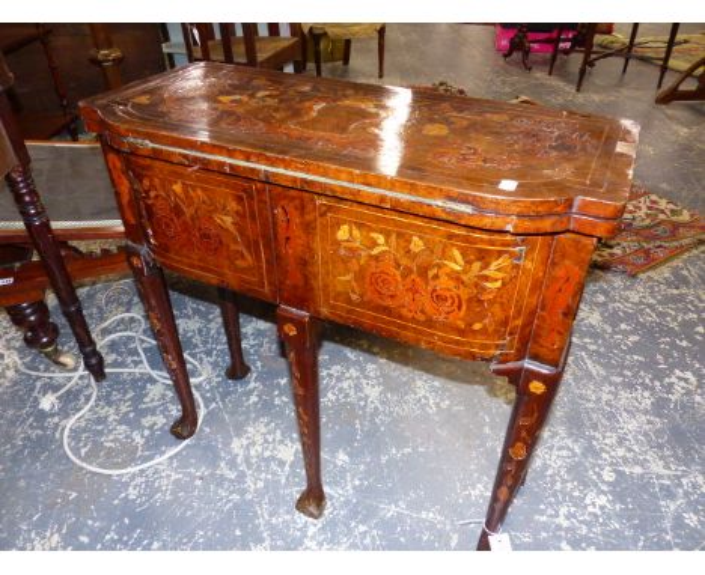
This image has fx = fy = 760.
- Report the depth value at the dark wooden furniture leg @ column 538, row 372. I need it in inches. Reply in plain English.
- The dark wooden furniture leg @ column 538, row 372 is at a depth of 46.4 inches.
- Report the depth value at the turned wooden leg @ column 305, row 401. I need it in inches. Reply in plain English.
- The turned wooden leg @ column 305, row 401 is at a depth of 56.4 inches.
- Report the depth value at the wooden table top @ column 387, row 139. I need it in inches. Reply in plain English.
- The wooden table top @ column 387, row 139 is at a depth of 48.3 inches.
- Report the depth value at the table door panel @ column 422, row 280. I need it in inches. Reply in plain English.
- The table door panel @ column 422, row 280 is at a depth of 45.7 inches.
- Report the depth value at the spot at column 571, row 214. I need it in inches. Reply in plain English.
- The spot at column 571, row 214 is at a depth of 41.2 inches.
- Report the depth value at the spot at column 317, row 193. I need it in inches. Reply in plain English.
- The spot at column 317, row 193 is at a depth of 45.6 inches.
